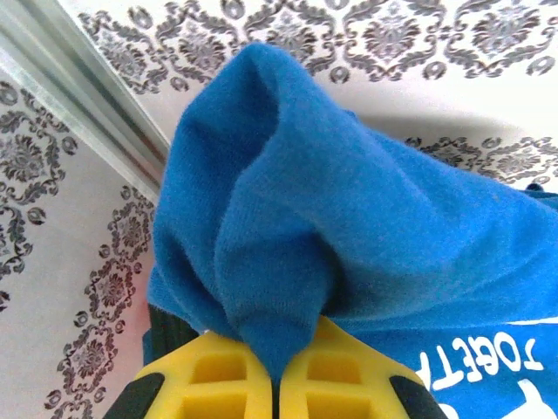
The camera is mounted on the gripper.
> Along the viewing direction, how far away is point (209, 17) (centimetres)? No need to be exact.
Somewhere near 21 centimetres.
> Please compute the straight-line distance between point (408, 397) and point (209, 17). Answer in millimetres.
approx 219 millimetres
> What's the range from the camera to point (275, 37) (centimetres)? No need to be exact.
21 centimetres, roughly.
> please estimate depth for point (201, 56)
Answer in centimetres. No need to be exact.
Somewhere near 23 centimetres.
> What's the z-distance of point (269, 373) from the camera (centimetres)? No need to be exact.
Close to 7 centimetres.
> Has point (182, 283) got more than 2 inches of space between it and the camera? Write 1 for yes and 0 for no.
1
